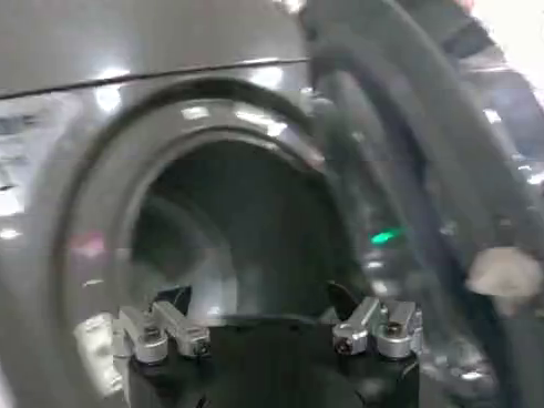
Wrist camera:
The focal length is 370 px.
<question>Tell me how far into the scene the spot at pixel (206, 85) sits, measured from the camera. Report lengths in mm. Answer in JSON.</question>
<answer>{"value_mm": 542}</answer>
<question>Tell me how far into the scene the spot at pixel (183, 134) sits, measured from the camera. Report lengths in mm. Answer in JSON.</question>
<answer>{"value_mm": 475}</answer>
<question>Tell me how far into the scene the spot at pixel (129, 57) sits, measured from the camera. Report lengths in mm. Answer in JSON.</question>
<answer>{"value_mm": 481}</answer>
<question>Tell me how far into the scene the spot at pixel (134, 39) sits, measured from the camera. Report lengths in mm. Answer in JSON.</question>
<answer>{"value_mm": 493}</answer>
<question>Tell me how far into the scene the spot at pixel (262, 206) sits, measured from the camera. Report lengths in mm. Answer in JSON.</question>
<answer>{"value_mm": 584}</answer>
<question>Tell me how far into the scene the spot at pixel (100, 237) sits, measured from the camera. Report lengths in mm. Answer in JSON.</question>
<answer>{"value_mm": 388}</answer>
